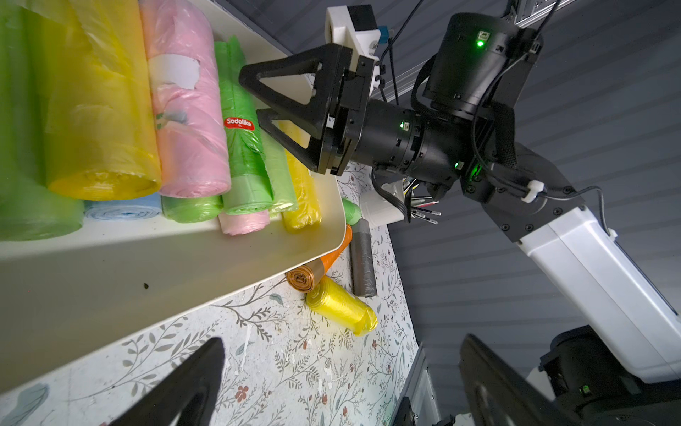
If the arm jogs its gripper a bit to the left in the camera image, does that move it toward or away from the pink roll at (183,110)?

toward

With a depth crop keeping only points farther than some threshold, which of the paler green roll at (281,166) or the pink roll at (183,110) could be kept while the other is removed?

the paler green roll

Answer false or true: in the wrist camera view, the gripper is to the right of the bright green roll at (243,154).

true

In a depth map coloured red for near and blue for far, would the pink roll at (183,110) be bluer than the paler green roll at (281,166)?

no

